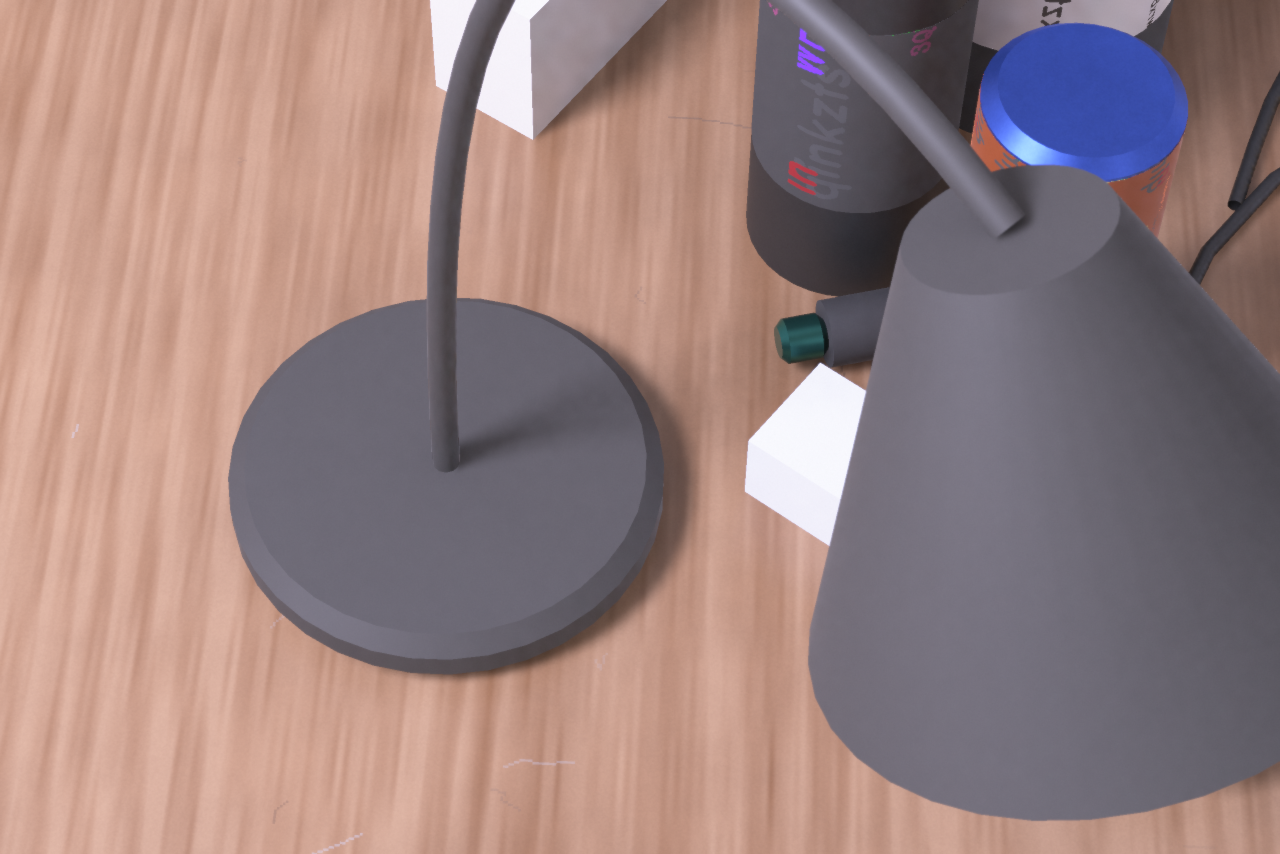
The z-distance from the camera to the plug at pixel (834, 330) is 32.8 inches.
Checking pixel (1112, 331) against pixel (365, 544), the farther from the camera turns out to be pixel (365, 544).
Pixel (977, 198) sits 20.3 inches from the camera.
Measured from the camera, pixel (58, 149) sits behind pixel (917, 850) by 5.2 inches.
